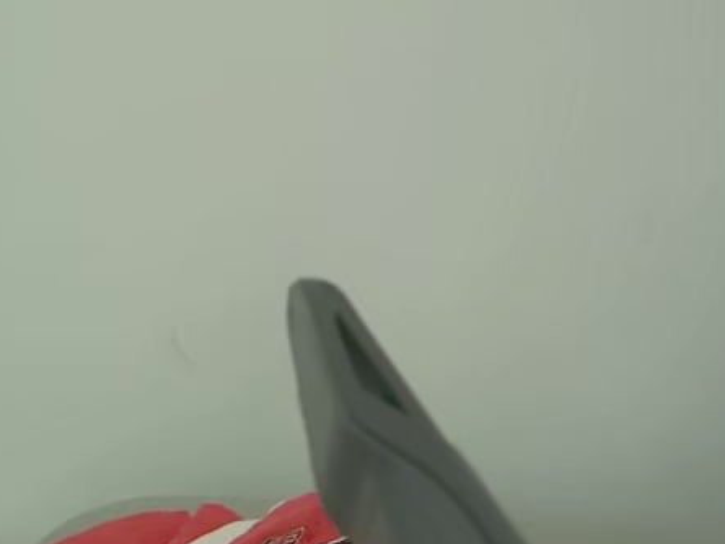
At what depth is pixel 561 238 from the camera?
0.54 m

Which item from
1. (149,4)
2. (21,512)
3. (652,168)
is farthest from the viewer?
(21,512)

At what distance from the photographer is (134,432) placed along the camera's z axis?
0.57 meters

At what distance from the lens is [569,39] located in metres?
0.50

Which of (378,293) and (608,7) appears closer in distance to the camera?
(608,7)

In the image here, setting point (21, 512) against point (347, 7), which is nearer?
point (347, 7)

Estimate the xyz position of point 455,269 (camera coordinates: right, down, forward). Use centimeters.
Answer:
(5.5, -0.2, 54.2)

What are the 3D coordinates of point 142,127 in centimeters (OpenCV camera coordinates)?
(-13.9, -9.4, 50.2)

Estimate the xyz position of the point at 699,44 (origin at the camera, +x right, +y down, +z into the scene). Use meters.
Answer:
(0.181, -0.128, 0.504)

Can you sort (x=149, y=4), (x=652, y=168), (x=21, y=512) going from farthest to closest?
1. (x=21, y=512)
2. (x=652, y=168)
3. (x=149, y=4)

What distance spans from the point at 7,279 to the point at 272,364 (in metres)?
0.20

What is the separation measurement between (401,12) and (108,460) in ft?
1.22

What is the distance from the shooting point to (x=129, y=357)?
0.55 metres

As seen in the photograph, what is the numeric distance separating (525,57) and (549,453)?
25.9 cm

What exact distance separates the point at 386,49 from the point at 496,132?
0.08 m

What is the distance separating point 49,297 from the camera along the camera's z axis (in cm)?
53.6

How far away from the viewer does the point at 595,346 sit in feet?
1.84

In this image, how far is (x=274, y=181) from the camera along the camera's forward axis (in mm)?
518

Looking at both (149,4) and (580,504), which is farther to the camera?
(580,504)

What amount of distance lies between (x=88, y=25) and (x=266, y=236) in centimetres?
18.0

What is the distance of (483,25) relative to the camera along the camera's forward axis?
1.621 feet

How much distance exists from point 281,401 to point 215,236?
12.6 cm

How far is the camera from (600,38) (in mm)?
501
